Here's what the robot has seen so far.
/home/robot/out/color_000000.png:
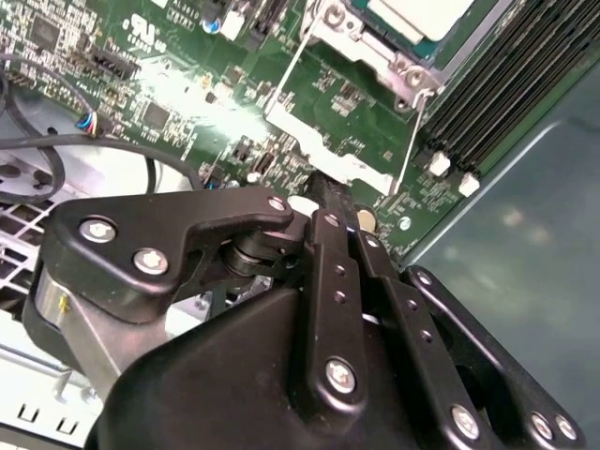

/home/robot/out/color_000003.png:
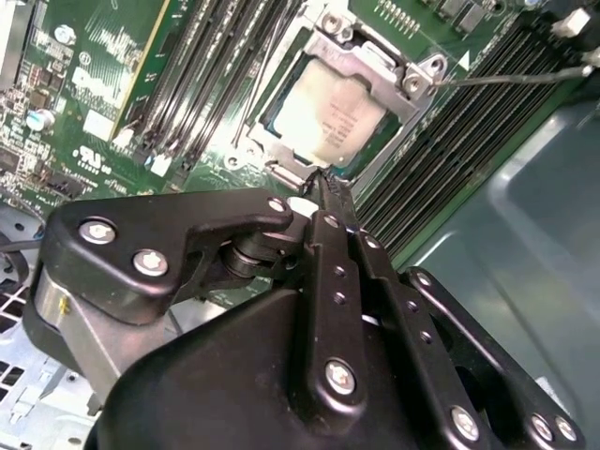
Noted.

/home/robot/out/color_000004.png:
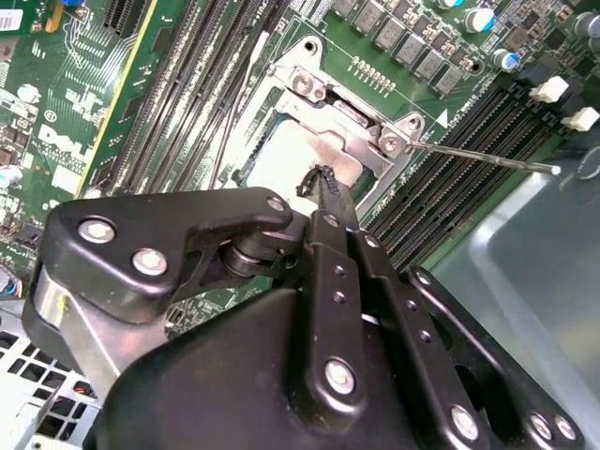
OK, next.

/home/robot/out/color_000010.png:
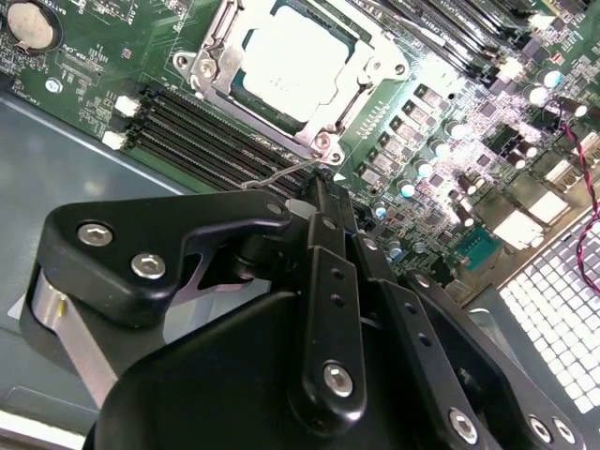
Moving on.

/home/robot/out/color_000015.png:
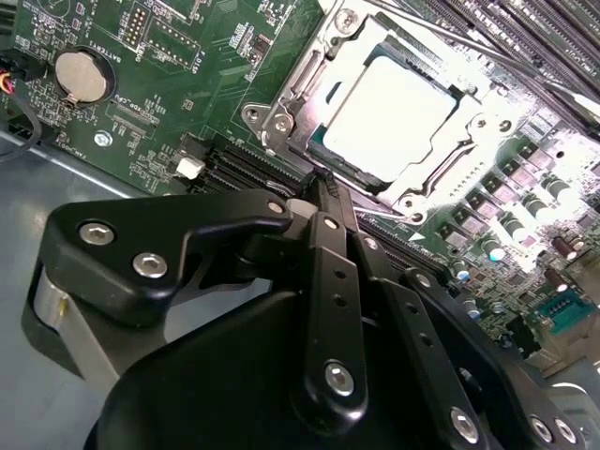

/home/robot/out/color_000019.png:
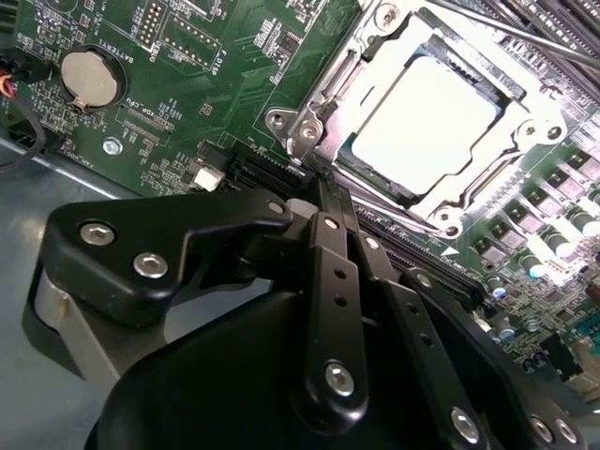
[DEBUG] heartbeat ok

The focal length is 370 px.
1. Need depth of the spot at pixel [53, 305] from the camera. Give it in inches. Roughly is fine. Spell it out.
three inches
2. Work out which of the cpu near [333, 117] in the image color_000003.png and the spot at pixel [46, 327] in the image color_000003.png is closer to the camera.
the spot at pixel [46, 327] in the image color_000003.png
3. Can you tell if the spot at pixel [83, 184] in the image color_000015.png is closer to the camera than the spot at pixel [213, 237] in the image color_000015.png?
no
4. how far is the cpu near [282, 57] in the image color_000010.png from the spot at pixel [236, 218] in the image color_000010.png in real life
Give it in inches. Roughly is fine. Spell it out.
four inches
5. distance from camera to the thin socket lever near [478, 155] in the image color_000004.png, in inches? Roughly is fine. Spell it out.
five inches
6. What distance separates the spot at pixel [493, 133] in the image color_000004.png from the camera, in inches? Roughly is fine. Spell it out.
six inches
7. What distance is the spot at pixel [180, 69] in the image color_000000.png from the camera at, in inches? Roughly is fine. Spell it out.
seven inches
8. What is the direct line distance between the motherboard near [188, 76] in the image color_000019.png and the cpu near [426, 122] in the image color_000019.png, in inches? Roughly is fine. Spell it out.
four inches
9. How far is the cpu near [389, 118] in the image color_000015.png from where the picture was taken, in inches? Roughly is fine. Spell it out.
six inches
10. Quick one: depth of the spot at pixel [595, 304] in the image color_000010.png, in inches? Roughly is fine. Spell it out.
seven inches
